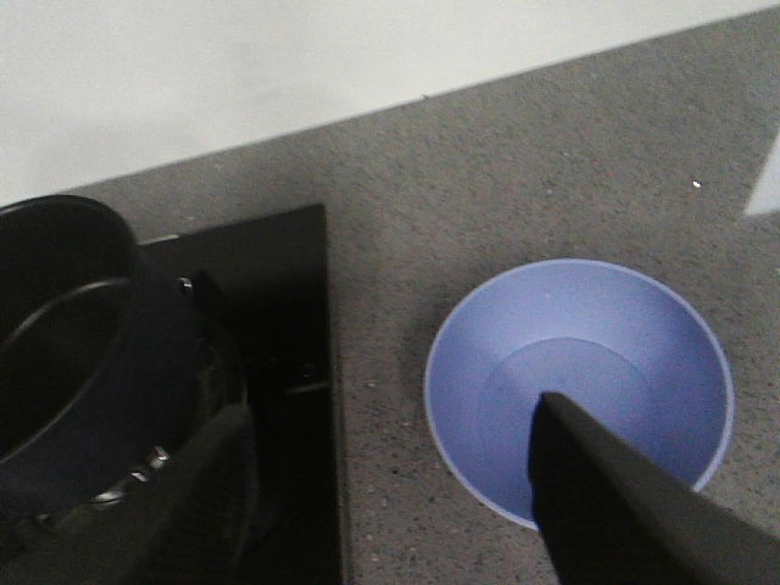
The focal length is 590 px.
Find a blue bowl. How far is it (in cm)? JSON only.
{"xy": [589, 329], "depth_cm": 36.8}
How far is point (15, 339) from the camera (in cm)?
38.6
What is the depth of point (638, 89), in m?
0.49
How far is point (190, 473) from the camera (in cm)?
8.6
